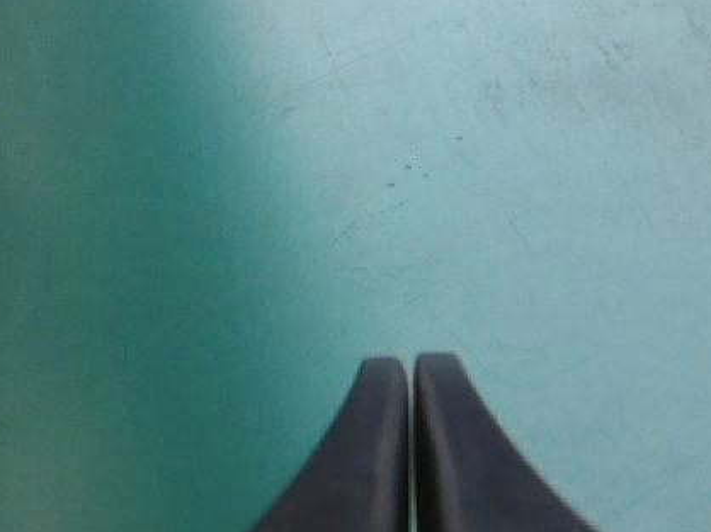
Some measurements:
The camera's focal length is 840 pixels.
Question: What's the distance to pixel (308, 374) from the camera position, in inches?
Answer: 12.4 inches

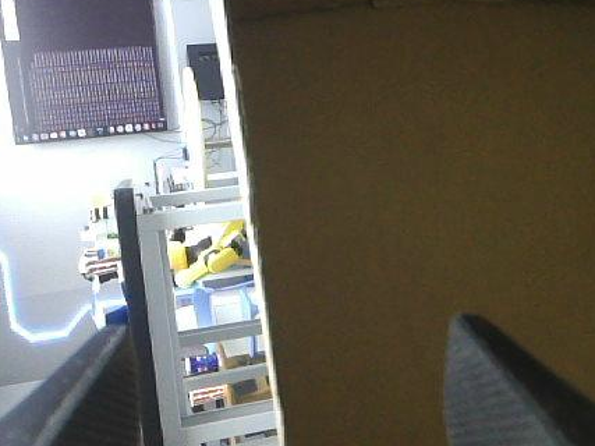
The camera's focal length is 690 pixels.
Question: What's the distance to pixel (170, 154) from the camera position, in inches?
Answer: 216.5 inches

